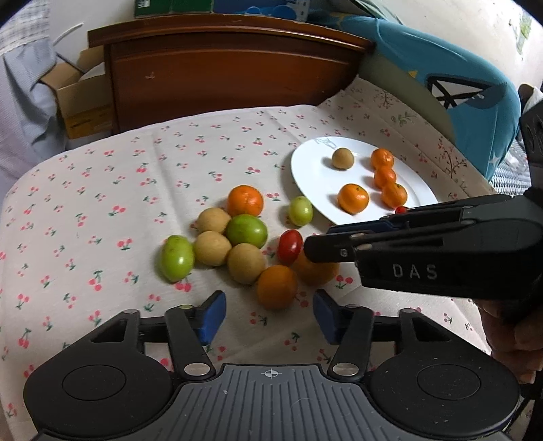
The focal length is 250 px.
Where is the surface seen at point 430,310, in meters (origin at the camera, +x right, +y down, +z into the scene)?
(0.148, 0.071, 0.195)

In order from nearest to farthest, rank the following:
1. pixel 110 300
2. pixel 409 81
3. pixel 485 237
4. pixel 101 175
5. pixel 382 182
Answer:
pixel 485 237 → pixel 110 300 → pixel 101 175 → pixel 382 182 → pixel 409 81

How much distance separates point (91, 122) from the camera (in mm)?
408

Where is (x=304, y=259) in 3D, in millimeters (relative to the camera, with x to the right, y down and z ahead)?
(24, 19, 190)

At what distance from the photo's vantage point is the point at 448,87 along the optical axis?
0.867ft

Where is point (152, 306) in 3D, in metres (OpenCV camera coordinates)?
(-0.088, 0.052, 0.165)

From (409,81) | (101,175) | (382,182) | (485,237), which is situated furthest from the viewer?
(409,81)

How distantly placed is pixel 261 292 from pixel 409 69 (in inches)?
16.77

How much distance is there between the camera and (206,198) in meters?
0.24

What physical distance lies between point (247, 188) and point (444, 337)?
0.20 meters

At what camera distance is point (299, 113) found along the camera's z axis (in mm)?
408

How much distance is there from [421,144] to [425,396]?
400mm

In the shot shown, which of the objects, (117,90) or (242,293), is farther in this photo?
(117,90)

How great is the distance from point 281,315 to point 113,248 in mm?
152

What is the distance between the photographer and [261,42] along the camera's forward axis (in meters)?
0.32

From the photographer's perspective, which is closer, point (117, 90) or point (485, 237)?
point (485, 237)

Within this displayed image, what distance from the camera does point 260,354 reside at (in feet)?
0.52

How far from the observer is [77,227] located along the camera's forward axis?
193 mm

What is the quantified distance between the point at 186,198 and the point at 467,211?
0.772 feet

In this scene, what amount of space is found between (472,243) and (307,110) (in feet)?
1.34

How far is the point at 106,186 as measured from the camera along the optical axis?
23.2cm

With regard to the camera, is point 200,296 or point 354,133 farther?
point 354,133

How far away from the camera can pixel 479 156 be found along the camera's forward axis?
0.841 feet
